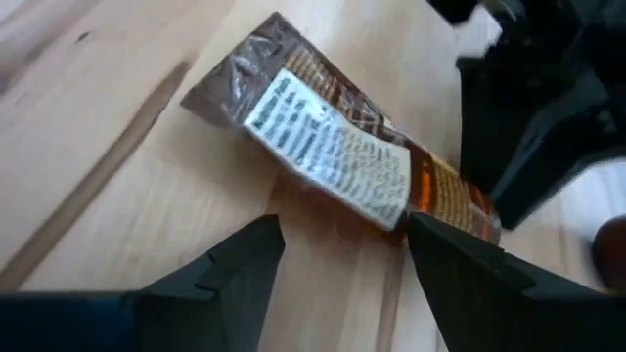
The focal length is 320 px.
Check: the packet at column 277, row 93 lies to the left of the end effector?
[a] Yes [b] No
[a]
